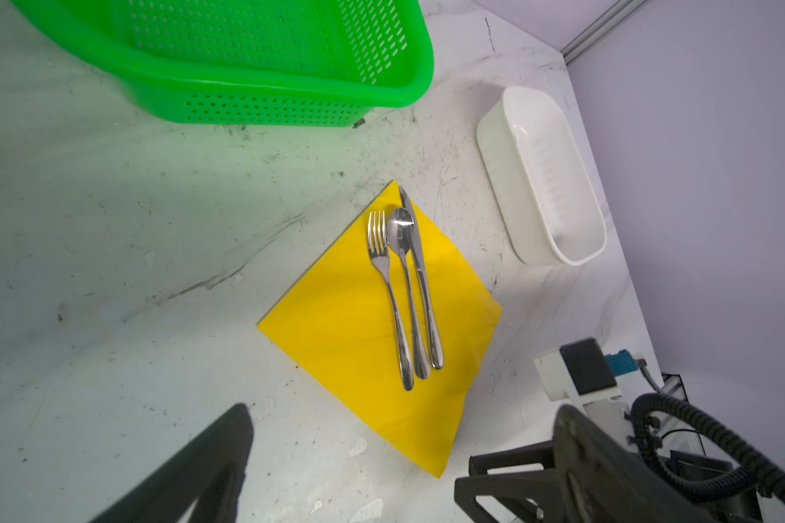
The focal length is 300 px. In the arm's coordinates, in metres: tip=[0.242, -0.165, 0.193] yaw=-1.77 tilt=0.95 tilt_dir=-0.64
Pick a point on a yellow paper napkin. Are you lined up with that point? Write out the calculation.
Yellow paper napkin: at (329, 323)
Going straight down, the gripper lands at: (284, 395)
Offset right in the picture ≈ 0.029 m
Offset up in the picture ≈ 0.053 m
Picture right, in the arm's axes = (cos(yaw), sin(yaw)) = (cos(-1.77), sin(-1.77)) = (-0.198, -0.980)
Picture up, in the arm's axes = (-sin(yaw), cos(yaw)) = (0.980, -0.198)
Move = offset right * picture right + offset up * picture up = 0.029 * (-0.198, -0.980) + 0.053 * (0.980, -0.198) = (0.046, -0.039) m
New position = tip + move = (0.242, -0.165) + (0.046, -0.039) = (0.288, -0.204) m
Length of the move = sqrt(0.046^2 + (-0.039)^2) = 0.060 m
Lined up (within 0.02 m)? 0.060 >= 0.02, so no
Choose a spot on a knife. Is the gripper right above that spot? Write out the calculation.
Knife: at (436, 350)
Going straight down, the gripper lands at: (284, 395)
Offset right in the picture ≈ 0.142 m
Offset up in the picture ≈ 0.035 m
Picture right, in the arm's axes = (cos(yaw), sin(yaw)) = (cos(-1.77), sin(-1.77)) = (-0.198, -0.980)
Picture up, in the arm's axes = (-sin(yaw), cos(yaw)) = (0.980, -0.198)
Move = offset right * picture right + offset up * picture up = 0.142 * (-0.198, -0.980) + 0.035 * (0.980, -0.198) = (0.006, -0.146) m
New position = tip + move = (0.242, -0.165) + (0.006, -0.146) = (0.248, -0.311) m
Length of the move = sqrt(0.006^2 + (-0.146)^2) = 0.146 m
Lined up (within 0.02 m)? 0.146 >= 0.02, so no
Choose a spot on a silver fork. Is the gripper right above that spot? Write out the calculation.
Silver fork: at (376, 229)
Going straight down, the gripper lands at: (284, 395)
Offset right in the picture ≈ 0.069 m
Offset up in the picture ≈ 0.143 m
Picture right, in the arm's axes = (cos(yaw), sin(yaw)) = (cos(-1.77), sin(-1.77)) = (-0.198, -0.980)
Picture up, in the arm's axes = (-sin(yaw), cos(yaw)) = (0.980, -0.198)
Move = offset right * picture right + offset up * picture up = 0.069 * (-0.198, -0.980) + 0.143 * (0.980, -0.198) = (0.126, -0.096) m
New position = tip + move = (0.242, -0.165) + (0.126, -0.096) = (0.368, -0.261) m
Length of the move = sqrt(0.126^2 + (-0.096)^2) = 0.158 m
Lined up (within 0.02 m)? 0.158 >= 0.02, so no
